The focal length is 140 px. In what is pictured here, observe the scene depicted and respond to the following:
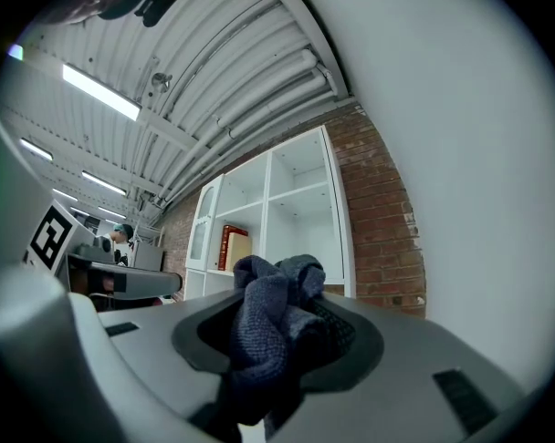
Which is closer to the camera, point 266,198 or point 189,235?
point 266,198

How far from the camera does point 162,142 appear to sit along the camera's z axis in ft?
5.22

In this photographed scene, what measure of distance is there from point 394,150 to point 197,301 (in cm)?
89.8

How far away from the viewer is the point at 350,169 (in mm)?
719

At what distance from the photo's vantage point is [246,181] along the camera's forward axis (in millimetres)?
949

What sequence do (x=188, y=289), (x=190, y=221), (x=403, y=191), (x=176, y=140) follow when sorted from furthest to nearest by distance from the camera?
(x=190, y=221), (x=176, y=140), (x=188, y=289), (x=403, y=191)

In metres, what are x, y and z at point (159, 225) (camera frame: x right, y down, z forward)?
(-3.453, 0.108, 3.334)

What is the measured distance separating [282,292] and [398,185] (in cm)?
79.6

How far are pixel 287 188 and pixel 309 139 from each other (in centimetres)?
27.5

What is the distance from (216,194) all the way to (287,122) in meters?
0.97

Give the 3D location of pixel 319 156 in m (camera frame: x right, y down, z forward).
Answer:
(0.229, -0.357, 0.692)

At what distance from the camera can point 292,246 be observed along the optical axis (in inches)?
27.21

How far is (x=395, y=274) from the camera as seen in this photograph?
457mm

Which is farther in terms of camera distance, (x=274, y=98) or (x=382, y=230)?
(x=274, y=98)

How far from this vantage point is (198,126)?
144.9 centimetres

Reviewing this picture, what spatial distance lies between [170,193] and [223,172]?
1.51m

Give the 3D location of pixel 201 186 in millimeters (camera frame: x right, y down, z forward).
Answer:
(-1220, -564, 2025)

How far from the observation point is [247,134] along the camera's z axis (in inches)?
49.67

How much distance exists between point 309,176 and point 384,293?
0.73 metres

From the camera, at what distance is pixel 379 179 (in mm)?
612

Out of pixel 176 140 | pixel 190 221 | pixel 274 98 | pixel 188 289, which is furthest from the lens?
pixel 190 221

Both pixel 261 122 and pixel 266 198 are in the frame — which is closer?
pixel 266 198

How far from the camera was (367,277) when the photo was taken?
0.52 meters
